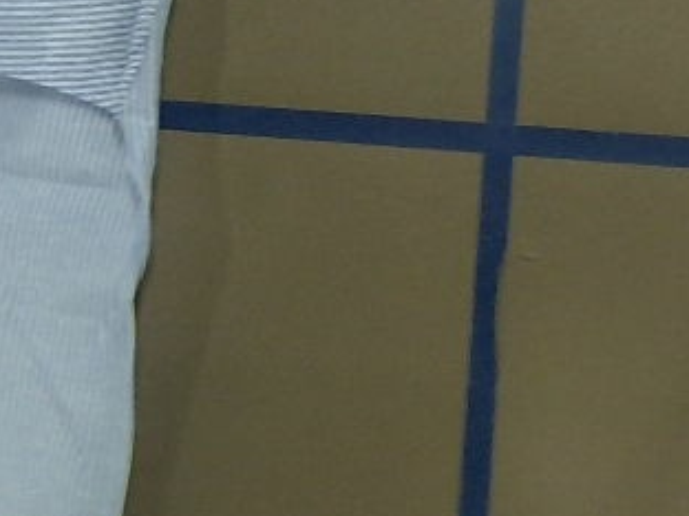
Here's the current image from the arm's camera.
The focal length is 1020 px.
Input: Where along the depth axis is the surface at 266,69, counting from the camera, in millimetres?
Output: I'd say 337 millimetres.
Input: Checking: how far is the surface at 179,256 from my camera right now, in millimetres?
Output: Maybe 342 millimetres.
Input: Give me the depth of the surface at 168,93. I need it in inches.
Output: Approximately 13.5 inches.
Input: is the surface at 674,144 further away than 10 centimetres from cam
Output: yes
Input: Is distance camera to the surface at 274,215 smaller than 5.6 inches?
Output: no
